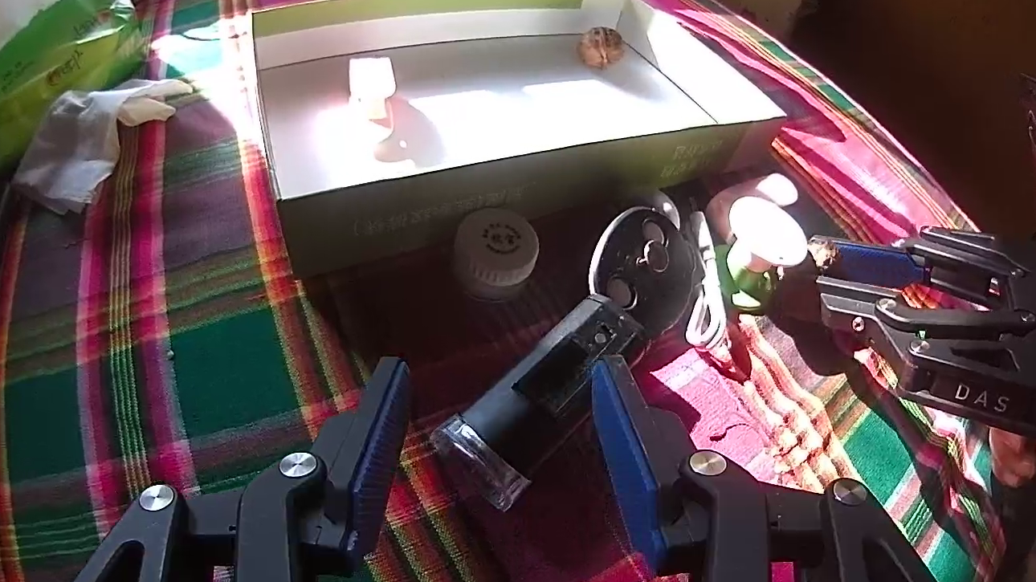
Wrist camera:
Destination is the white round lid located at (498, 245). Moving the walnut located at (601, 46) there: closer to the camera or farther from the camera?
Answer: Closer
From what you can see on screen, is the white round lid located at (498, 245) up or down from the walnut located at (601, 46)?
Answer: Down
Please say whether the white round lid located at (498, 245) is narrow enough for gripper fingers that open to 6 cm.
Answer: Yes
